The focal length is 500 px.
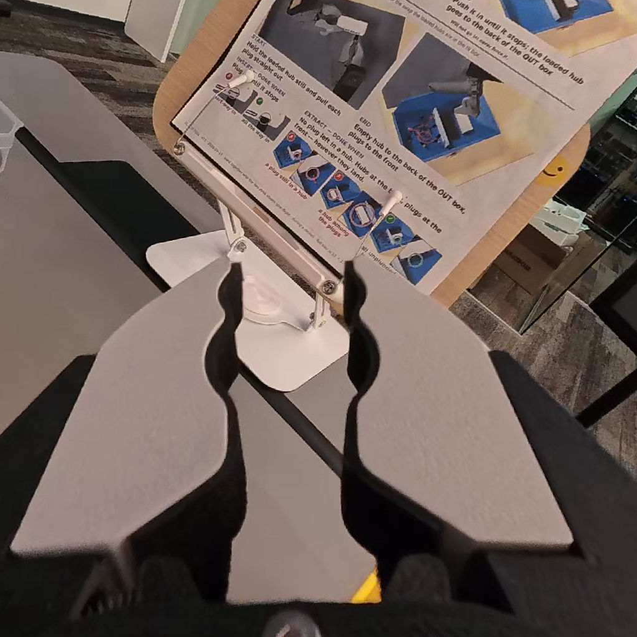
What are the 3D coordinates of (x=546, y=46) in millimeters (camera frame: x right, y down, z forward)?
(166, -201, 368)

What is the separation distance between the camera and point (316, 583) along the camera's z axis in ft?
1.23

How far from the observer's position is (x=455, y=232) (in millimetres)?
387

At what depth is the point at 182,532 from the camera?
0.227 feet

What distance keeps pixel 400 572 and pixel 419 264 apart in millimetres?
347

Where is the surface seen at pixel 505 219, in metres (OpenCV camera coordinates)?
(0.137, -0.075, 0.377)

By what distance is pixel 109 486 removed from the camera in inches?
2.77

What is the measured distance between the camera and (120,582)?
0.213 ft

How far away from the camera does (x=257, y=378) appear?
492 millimetres

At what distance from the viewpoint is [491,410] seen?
84mm

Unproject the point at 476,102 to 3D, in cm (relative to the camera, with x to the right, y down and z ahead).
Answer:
(11.8, -16.5, 38.0)

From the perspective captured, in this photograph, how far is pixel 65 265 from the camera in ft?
1.53

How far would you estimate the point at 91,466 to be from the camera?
0.240 ft
